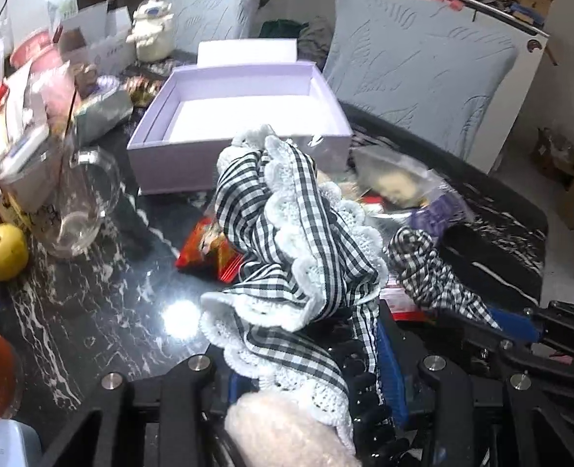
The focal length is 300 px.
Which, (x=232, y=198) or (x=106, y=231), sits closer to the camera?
(x=232, y=198)

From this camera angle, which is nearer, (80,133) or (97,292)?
(97,292)

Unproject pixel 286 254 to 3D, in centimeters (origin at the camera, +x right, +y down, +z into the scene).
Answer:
(0.0, 0.6, 8.2)

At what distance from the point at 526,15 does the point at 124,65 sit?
1.630 meters

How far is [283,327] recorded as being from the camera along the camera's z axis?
72 mm

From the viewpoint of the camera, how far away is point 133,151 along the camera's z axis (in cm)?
25.1

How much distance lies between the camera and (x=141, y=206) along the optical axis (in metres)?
0.279

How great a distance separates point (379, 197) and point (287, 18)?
2384 millimetres

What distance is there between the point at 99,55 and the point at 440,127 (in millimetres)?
751

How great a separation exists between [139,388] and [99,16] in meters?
0.813

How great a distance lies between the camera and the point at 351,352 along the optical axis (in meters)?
0.085

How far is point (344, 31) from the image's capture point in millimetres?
591

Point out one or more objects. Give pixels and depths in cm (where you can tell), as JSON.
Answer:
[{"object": "yellow fruit", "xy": [4, 251]}, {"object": "scrunchie", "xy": [432, 274], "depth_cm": 15.8}, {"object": "lace-trimmed gingham hair bow", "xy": [295, 248]}, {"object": "glass mug", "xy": [71, 200]}]

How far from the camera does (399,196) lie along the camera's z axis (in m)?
0.278

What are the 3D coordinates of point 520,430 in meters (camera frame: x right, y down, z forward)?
(0.052, 0.046, 0.041)

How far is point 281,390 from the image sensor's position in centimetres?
6.7

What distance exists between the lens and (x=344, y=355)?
83 mm

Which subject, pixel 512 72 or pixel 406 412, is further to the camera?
pixel 512 72
